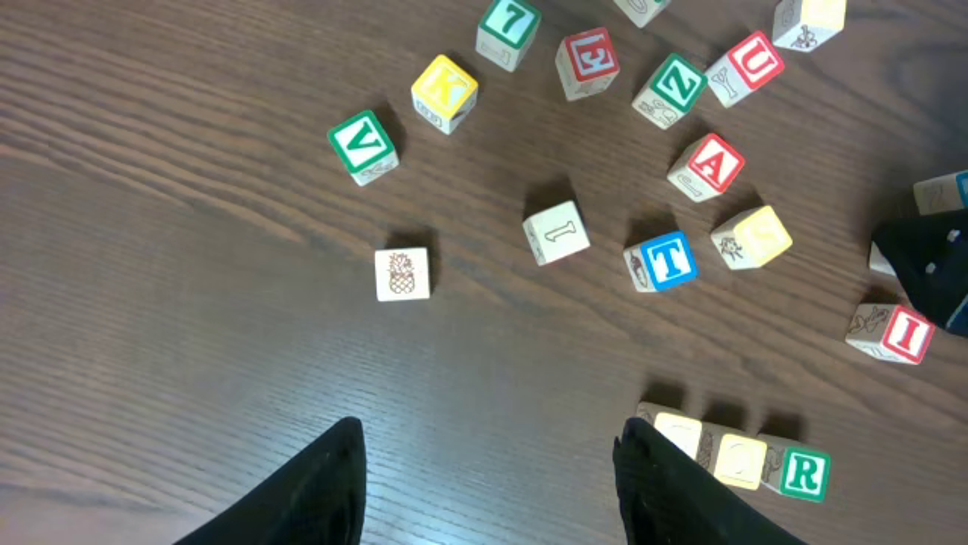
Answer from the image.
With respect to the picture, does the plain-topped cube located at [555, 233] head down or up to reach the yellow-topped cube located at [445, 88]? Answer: Up.
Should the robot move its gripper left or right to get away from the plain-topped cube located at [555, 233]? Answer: Left.
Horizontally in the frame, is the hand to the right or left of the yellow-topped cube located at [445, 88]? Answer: Right.
